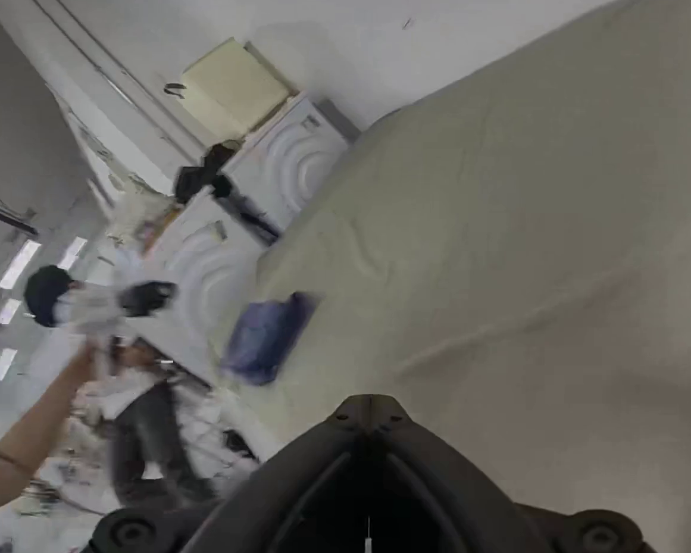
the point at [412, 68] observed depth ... 45 in.
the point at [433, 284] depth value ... 15 in.
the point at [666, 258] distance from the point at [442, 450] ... 10 in.
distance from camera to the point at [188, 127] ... 77 in.
